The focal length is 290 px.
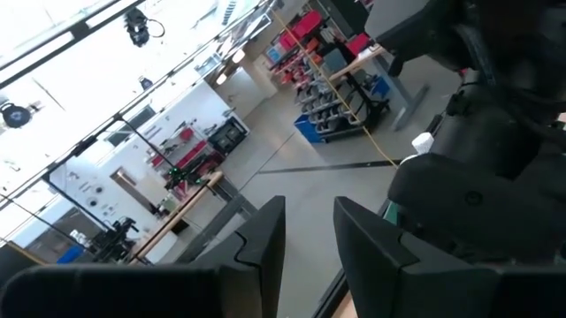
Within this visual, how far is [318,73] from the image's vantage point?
9.432 feet

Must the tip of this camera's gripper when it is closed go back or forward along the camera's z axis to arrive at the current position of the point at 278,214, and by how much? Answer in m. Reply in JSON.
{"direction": "back", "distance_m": 0.022}

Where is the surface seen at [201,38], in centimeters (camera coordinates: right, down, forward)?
(-138.5, -203.0, 468.6)

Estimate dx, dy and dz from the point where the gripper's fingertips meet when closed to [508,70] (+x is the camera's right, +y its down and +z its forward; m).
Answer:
(0.118, -0.072, 0.053)

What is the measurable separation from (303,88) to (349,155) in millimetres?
977

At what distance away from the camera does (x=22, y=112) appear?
3.551m

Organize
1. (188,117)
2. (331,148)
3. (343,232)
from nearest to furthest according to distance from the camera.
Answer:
(343,232), (331,148), (188,117)

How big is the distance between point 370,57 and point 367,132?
0.938 m

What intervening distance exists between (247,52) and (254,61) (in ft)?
0.621

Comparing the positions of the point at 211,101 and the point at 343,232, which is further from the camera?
the point at 211,101

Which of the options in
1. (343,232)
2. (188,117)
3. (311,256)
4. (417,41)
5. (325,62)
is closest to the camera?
(343,232)

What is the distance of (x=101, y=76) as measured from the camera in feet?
12.734

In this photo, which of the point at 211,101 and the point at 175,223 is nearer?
the point at 175,223

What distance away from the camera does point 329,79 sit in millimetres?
2681

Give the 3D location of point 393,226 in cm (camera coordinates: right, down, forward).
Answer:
(2.9, 1.8, 7.8)

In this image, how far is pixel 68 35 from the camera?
2.956 meters

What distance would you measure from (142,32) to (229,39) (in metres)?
1.451

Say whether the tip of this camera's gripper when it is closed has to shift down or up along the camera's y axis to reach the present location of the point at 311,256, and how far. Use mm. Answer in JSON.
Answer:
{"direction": "down", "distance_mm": 701}

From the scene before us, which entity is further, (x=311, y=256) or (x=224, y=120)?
(x=224, y=120)

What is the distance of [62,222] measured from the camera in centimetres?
384.1

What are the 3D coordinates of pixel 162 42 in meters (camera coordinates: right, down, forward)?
(-1.841, -1.780, 4.253)

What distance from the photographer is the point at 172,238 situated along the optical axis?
458.0 centimetres

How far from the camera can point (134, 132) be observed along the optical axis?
169.18 inches

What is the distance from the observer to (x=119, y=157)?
4.239 meters

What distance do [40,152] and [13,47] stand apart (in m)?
1.519

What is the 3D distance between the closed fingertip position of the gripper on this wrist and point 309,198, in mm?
2836

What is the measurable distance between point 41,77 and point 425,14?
4543 mm
